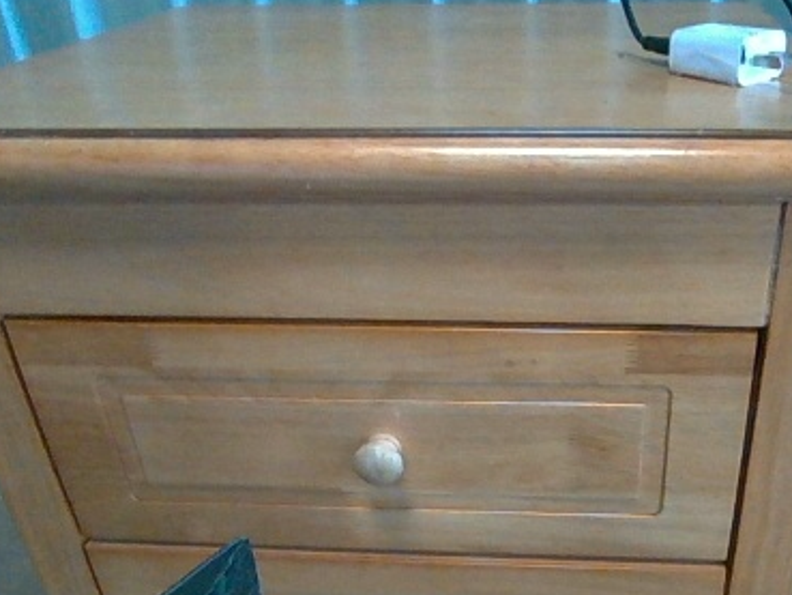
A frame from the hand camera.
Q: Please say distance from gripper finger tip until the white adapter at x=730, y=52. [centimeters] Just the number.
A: 36.5
